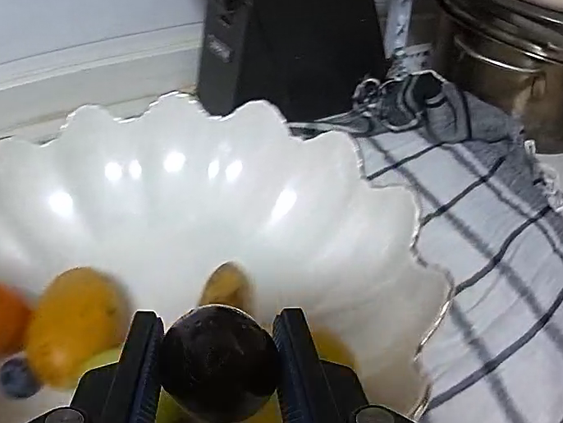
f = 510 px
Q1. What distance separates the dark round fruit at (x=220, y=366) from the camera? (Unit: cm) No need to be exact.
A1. 10 centimeters

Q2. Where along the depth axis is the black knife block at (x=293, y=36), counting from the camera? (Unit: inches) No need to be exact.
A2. 15 inches

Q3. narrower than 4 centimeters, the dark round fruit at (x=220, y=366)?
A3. yes

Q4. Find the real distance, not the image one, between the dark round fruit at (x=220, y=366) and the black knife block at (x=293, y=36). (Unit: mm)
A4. 334 millimeters

